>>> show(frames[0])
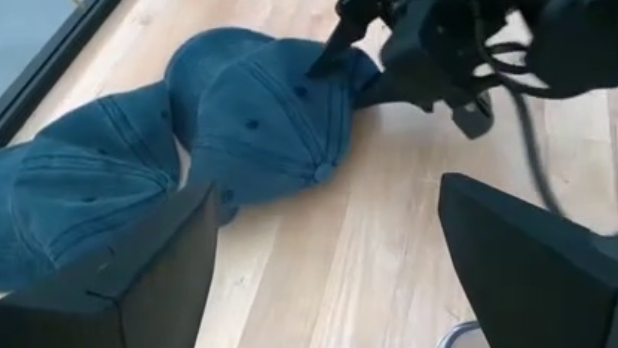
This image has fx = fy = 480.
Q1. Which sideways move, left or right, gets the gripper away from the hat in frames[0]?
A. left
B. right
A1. B

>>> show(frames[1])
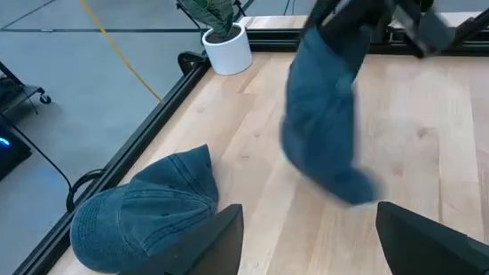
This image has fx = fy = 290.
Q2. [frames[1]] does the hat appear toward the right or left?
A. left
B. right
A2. A

